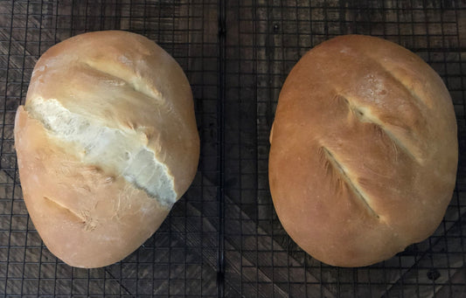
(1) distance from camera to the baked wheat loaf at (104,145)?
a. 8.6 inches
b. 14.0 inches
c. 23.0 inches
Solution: c.
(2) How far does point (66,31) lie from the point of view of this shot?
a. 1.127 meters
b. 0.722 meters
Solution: b.
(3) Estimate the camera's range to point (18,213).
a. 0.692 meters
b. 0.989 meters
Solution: a.
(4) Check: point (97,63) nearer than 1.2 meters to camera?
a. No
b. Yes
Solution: b.
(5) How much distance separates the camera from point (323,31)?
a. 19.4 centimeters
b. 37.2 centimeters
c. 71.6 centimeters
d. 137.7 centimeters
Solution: c.
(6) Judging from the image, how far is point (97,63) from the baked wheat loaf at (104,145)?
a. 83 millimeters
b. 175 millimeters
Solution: a.
